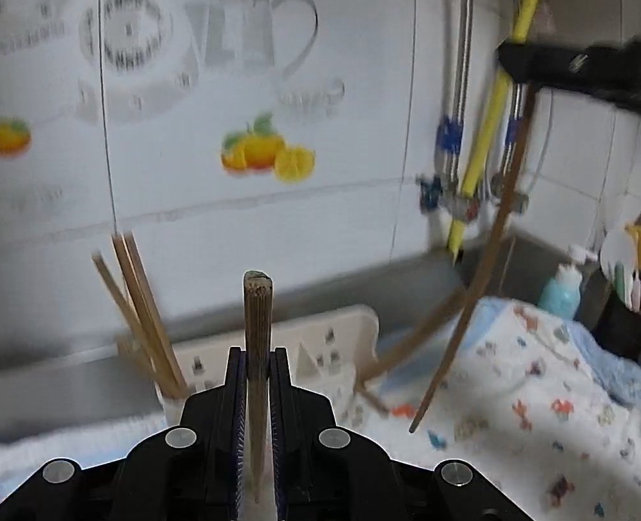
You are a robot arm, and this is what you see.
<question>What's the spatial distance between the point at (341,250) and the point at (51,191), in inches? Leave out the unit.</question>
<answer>12.5</answer>
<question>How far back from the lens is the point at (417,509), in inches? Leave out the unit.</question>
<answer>2.6</answer>
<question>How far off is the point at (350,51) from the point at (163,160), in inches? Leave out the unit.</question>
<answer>8.4</answer>
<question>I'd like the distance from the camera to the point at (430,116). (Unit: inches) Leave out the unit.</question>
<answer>18.1</answer>
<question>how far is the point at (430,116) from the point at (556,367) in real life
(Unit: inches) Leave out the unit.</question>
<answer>16.0</answer>
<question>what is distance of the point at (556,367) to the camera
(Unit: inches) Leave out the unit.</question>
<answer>20.2</answer>
